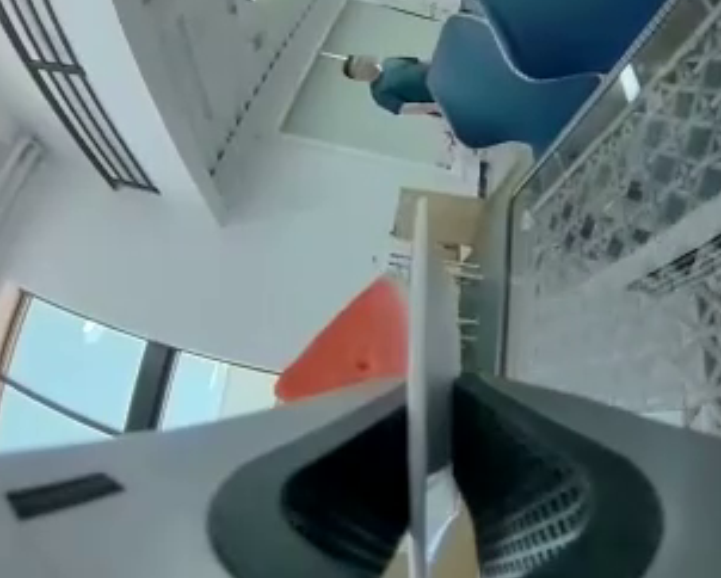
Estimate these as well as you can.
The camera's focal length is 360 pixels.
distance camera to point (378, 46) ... 4.43 meters
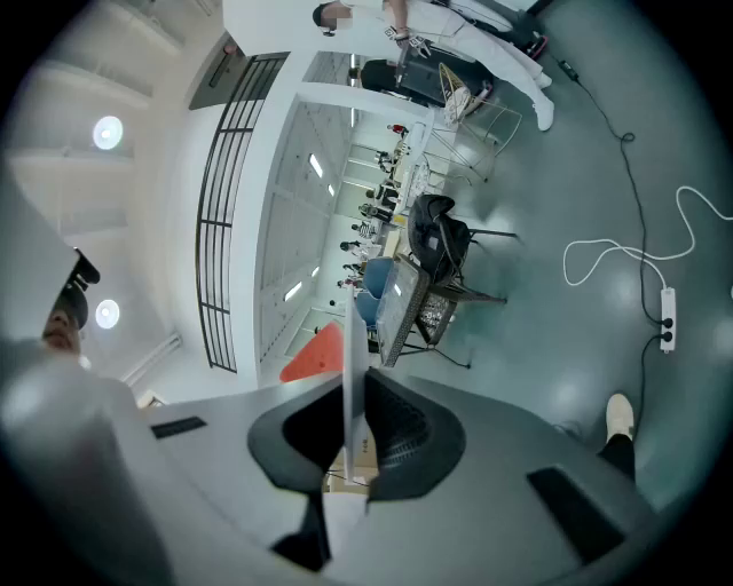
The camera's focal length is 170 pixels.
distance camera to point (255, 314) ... 2.59 meters
